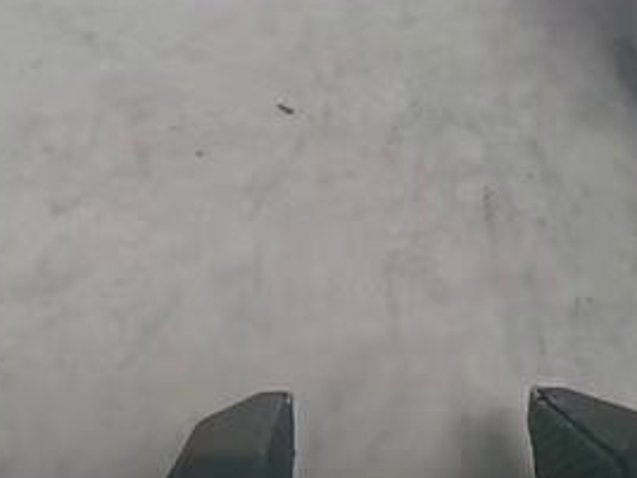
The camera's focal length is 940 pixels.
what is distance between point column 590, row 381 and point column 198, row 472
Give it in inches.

Approximately 1.8 inches

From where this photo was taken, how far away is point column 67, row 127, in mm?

Approximately 129 millimetres

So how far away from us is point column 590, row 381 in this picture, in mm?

Approximately 99 millimetres

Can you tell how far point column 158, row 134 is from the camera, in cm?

Approximately 12.8 centimetres

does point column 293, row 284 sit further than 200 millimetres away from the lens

No

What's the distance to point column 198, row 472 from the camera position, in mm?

Approximately 79 millimetres

